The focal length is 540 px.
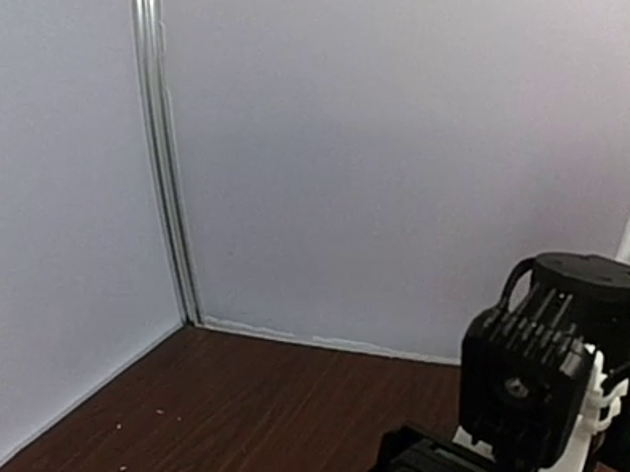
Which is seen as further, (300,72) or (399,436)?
(300,72)

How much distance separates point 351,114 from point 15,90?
1.509 feet

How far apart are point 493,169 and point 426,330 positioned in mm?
258

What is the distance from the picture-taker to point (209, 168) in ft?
2.815

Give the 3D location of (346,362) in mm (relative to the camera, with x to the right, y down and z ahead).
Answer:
(43, 177, 736)

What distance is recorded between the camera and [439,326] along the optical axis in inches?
29.59

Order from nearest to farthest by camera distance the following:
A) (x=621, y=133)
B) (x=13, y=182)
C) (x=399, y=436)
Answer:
1. (x=399, y=436)
2. (x=621, y=133)
3. (x=13, y=182)

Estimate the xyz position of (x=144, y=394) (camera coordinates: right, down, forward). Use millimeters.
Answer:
(-244, 219, 711)

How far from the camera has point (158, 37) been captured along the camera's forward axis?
2.710 feet

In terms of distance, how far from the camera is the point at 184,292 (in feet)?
3.083

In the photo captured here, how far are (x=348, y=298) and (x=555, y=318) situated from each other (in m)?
0.683

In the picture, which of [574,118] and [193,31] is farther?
[193,31]

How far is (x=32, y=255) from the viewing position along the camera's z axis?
2.178 feet

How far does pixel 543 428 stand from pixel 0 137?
2.293 feet

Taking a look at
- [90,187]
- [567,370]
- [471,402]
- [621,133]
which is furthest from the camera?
[90,187]

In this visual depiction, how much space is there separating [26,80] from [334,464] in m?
0.622

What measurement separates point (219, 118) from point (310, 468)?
0.534 m

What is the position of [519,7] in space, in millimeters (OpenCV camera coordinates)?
(239, -281, 577)

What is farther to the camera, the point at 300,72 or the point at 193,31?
the point at 193,31

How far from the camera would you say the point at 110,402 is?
2.279ft

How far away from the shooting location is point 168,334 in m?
0.892

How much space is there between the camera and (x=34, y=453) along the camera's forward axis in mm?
592

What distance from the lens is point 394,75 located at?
0.676 meters
